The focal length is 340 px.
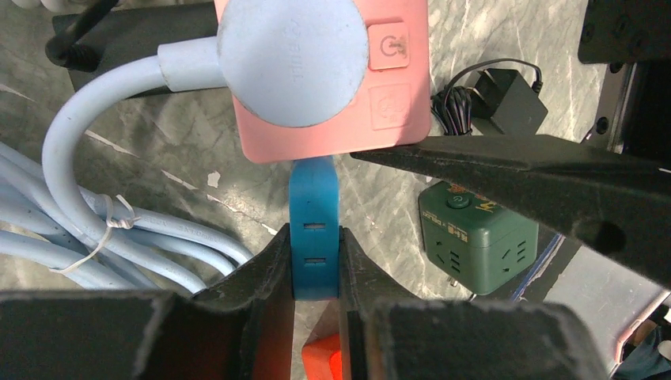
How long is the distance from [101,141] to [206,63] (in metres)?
0.091

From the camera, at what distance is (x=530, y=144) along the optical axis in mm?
104

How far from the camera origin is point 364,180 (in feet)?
0.693

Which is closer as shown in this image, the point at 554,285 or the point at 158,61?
the point at 158,61

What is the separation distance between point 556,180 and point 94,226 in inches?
5.71

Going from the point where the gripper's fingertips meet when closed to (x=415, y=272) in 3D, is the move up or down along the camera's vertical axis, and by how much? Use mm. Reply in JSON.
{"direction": "down", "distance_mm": 45}

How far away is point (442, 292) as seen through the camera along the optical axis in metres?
0.290

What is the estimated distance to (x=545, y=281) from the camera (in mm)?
362

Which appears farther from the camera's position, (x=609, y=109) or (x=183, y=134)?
(x=183, y=134)

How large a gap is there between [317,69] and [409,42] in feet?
0.109

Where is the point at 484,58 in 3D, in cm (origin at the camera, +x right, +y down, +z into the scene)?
(9.9, -8.7, 22.3)

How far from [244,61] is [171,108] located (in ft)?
0.283

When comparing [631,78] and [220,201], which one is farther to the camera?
[220,201]

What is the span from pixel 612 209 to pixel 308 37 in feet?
0.250

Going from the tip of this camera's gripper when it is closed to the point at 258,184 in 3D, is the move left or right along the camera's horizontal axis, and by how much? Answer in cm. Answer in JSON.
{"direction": "left", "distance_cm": 3.4}

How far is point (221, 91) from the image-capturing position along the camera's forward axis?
156 mm

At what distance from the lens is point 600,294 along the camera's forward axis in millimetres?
456

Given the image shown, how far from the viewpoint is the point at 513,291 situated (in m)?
0.341

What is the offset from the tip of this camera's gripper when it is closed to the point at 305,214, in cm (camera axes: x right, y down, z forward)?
(-0.4, -1.0, -3.7)

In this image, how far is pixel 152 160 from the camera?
0.153 metres

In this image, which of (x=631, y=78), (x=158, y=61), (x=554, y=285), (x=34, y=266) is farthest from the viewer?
(x=554, y=285)

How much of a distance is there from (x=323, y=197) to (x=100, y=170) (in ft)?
0.337

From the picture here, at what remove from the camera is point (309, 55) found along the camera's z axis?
8.1 cm

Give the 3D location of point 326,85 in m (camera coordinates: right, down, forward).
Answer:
(-0.002, -0.026, 0.084)

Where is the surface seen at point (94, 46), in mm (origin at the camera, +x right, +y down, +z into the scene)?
(-78, -47, 110)

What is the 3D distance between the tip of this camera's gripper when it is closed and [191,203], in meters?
0.068

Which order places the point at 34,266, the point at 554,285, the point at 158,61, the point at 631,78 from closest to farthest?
1. the point at 158,61
2. the point at 631,78
3. the point at 34,266
4. the point at 554,285
